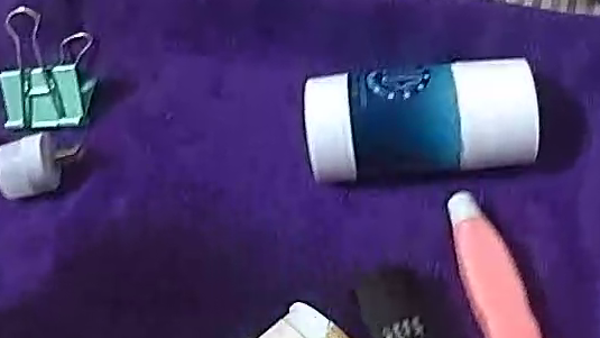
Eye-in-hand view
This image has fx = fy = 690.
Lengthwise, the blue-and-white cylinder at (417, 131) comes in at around 7.6cm.
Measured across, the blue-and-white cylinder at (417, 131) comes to 3.6cm.
